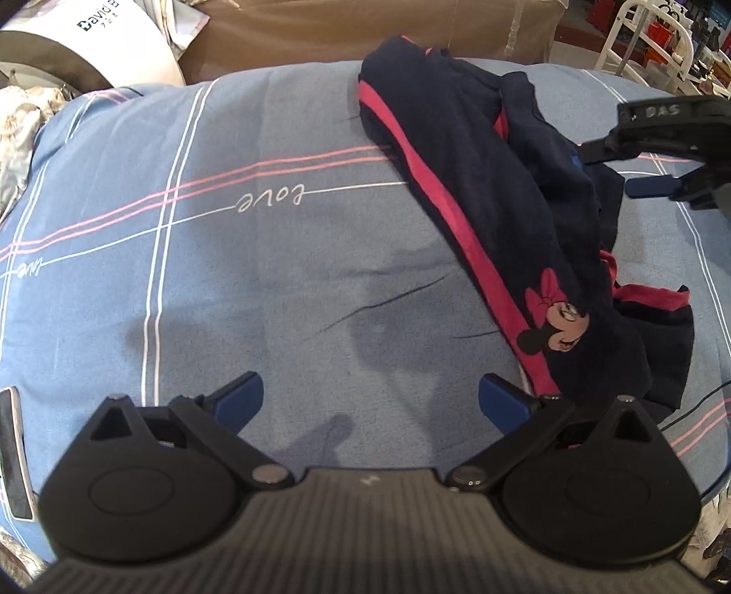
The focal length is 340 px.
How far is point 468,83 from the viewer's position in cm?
33.5

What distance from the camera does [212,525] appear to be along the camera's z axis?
4.4cm

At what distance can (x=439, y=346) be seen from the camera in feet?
0.854

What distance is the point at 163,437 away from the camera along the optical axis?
8.4 centimetres

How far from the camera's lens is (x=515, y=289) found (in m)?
0.260

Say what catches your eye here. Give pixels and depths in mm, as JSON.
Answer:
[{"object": "blue plaid bedsheet", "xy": [273, 255], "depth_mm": 282}]

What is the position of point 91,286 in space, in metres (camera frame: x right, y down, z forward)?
(-0.291, -0.014, 0.270)

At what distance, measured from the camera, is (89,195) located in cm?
30.8

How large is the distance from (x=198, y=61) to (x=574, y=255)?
3.826 ft

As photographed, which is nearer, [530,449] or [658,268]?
[530,449]

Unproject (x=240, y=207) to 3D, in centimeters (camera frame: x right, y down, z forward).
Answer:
(-12.1, -8.7, 29.7)

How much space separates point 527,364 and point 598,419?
180 mm

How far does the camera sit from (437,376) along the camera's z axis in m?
0.252

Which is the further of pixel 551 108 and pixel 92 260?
pixel 551 108

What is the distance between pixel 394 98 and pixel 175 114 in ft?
0.919

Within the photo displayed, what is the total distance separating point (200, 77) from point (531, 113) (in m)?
1.076

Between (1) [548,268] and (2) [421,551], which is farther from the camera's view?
(1) [548,268]

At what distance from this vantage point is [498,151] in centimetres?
28.3
